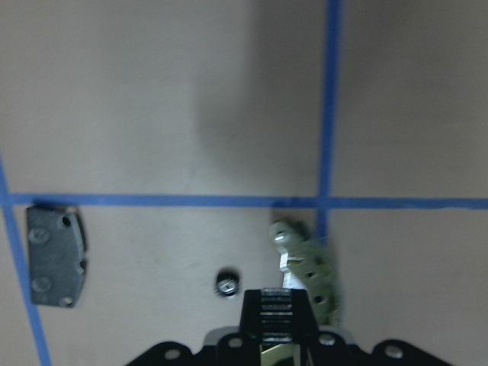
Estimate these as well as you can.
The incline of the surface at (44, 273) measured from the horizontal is 6 deg.
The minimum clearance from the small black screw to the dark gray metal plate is 98mm.
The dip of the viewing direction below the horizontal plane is 68 deg.
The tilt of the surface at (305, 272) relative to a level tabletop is 18 deg.
